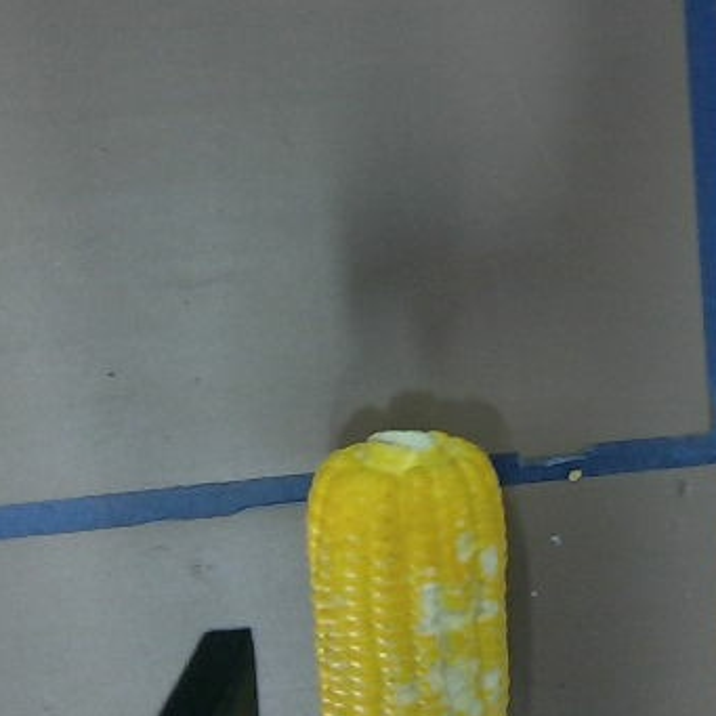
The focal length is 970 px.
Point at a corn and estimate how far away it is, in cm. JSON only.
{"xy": [406, 504], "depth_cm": 23.8}
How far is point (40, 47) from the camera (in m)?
0.254
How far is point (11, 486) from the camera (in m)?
0.273
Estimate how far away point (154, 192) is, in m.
0.262
